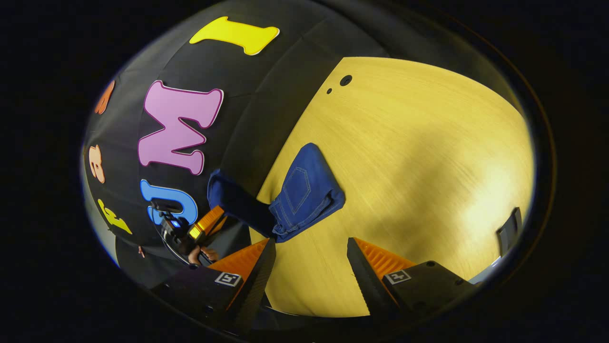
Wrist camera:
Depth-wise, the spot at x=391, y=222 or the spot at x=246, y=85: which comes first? spot at x=391, y=222
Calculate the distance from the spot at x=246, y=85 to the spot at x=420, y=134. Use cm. 54.3
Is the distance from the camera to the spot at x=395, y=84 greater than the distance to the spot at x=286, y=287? no
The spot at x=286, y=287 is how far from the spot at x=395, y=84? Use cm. 80.4
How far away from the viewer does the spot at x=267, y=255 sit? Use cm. 11.4
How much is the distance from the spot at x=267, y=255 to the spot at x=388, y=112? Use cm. 35.4
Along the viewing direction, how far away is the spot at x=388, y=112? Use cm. 27.1
